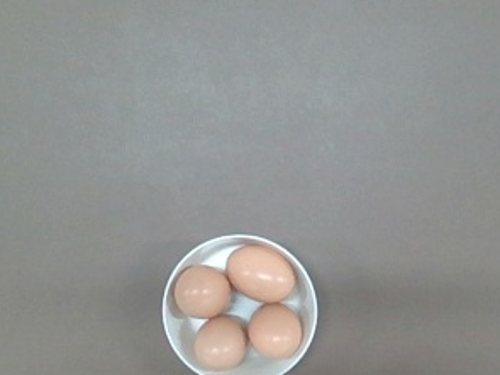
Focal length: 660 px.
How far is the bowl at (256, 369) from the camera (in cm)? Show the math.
True span ≈ 12.1 cm
Edge pixels: (163, 310), (317, 310)
Apparent span = 317 − 163 = 154 px
Distance = focal length × true span ÷ apparent span = 660 × 12.1 ÷ 154 = 51.9 cm
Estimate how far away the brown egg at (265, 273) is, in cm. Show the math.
True span ≈ 5.2 cm
Edge pixels: (227, 273), (294, 273)
Apparent span = 294 − 227 = 67 px
Distance = focal length × true span ÷ apparent span = 660 × 5.2 ÷ 67 = 51.2 cm
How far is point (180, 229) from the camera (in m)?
0.544
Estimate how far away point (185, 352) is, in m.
0.518
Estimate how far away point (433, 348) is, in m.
0.558
